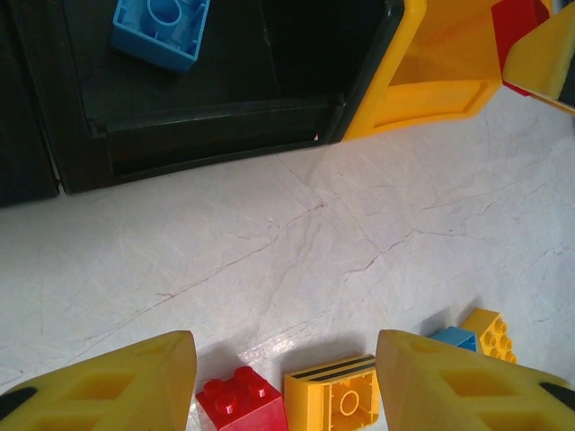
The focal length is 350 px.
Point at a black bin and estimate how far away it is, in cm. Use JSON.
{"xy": [207, 117], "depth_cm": 12.3}
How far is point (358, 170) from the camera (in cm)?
22.1
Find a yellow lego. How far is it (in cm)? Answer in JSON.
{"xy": [334, 400], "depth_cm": 18.9}
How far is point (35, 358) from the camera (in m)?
0.136
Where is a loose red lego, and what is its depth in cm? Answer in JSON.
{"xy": [241, 400], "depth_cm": 15.5}
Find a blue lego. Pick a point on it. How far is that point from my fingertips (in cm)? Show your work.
Where the fingertips would meet: pixel (285, 350), depth ≈ 9.3 cm
Blue lego: pixel (162, 27), depth ≈ 13.5 cm
Ahead = object depth - fingertip depth = 13.5 - 9.3 = 4.2 cm
Right of the fingertips ≈ -4.7 cm
Down from the fingertips ≈ -10.8 cm
Distance = √(ahead² + right² + down²) = √(4.2² + (-4.7)² + (-10.8)²) = 12.5 cm
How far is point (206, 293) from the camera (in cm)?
17.1
